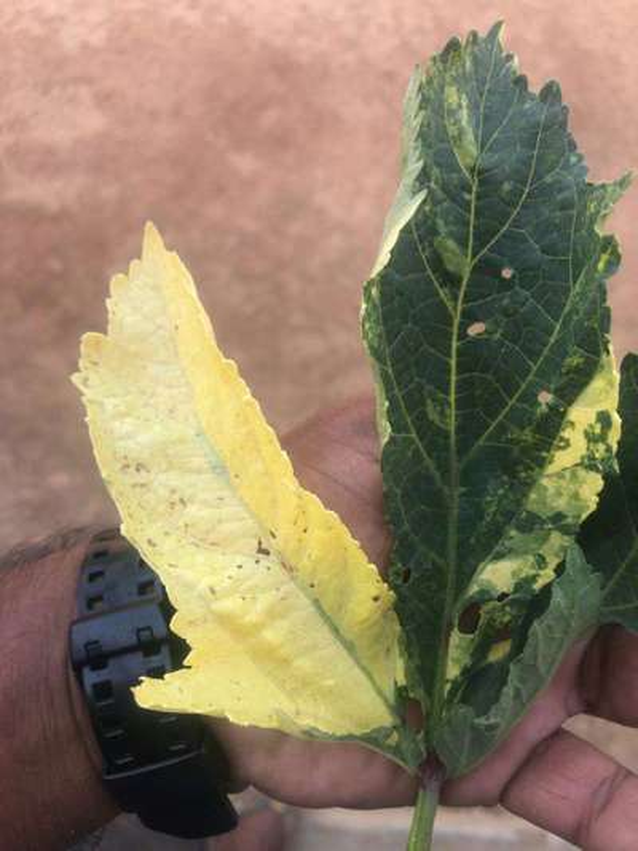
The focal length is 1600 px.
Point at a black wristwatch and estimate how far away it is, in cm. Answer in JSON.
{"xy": [128, 732], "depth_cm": 38.6}
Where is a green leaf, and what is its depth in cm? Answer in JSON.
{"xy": [490, 364], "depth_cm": 30.9}
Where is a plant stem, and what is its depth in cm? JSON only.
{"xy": [426, 807], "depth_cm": 33.2}
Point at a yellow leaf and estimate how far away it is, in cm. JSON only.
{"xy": [232, 527], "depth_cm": 30.2}
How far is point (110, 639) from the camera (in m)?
0.389
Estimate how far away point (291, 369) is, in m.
0.570
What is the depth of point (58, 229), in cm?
57.3
